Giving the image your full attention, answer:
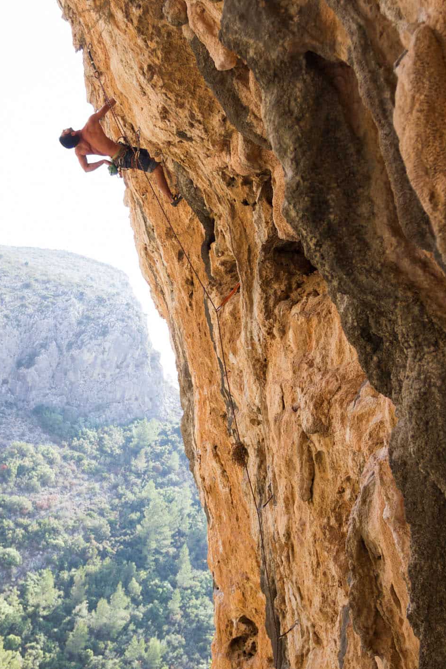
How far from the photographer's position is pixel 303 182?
10.4 ft

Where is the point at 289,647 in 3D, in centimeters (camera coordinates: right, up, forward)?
(65, -302, 638)

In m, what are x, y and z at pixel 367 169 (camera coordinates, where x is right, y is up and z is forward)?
(0.74, 0.84, 3.18)

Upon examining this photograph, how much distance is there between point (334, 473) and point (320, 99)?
10.0ft

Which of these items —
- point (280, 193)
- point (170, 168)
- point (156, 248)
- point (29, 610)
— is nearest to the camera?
point (280, 193)

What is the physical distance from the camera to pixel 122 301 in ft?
216

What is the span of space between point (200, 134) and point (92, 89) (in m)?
3.56

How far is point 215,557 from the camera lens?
917cm

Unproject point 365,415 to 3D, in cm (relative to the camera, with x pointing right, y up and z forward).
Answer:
(103, -58, 463)

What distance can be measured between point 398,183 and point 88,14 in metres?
5.84

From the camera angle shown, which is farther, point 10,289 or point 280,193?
point 10,289

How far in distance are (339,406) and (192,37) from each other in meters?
3.10

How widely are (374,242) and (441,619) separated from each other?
201cm

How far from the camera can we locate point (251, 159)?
531 centimetres

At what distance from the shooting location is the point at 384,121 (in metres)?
2.70

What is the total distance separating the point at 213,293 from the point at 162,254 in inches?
54.9

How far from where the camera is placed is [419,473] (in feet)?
11.1

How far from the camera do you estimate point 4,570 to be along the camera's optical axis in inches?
1395

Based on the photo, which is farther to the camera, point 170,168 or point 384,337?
point 170,168

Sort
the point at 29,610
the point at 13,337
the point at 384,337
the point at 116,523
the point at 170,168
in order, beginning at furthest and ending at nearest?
the point at 13,337, the point at 116,523, the point at 29,610, the point at 170,168, the point at 384,337

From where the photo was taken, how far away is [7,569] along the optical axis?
35.6m

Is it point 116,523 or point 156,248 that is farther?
point 116,523

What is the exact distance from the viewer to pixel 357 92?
3231mm
